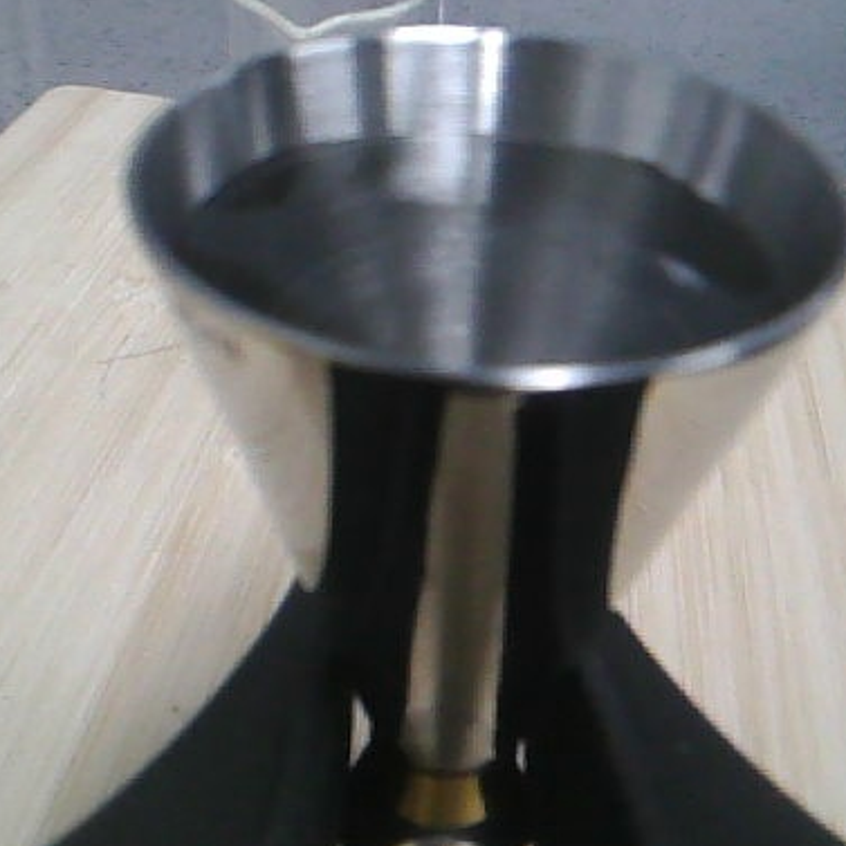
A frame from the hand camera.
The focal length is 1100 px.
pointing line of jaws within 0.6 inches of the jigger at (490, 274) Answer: no
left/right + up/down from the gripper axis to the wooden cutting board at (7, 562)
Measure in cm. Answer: left by 7.4 centimeters / down by 3.2 centimeters
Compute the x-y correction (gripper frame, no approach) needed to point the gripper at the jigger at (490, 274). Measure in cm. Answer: right by 0.4 centimeters / up by 3.9 centimeters
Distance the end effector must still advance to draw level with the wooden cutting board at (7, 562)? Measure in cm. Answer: about 6.8 centimeters
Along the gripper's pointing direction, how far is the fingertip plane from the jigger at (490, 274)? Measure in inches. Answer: about 0.2 inches
